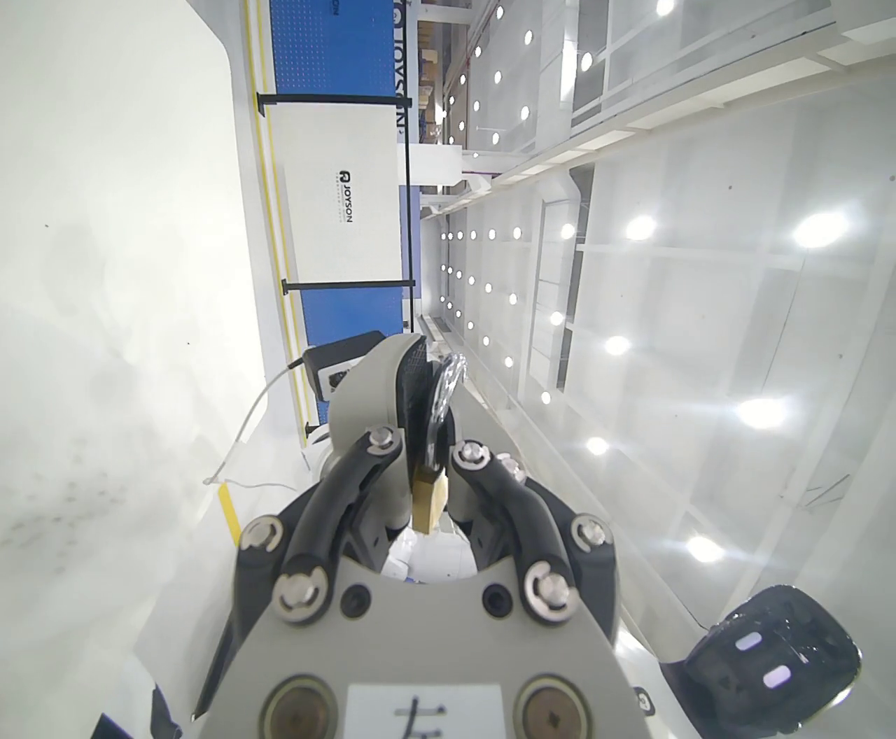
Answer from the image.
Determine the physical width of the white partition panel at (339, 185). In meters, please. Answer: 0.867 m
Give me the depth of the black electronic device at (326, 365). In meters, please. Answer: 0.242 m
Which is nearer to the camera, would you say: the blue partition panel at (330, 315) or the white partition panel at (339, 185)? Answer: The white partition panel
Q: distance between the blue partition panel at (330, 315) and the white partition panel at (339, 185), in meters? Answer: 1.019 m
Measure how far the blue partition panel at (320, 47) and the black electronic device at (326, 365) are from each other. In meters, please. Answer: 2.857 m
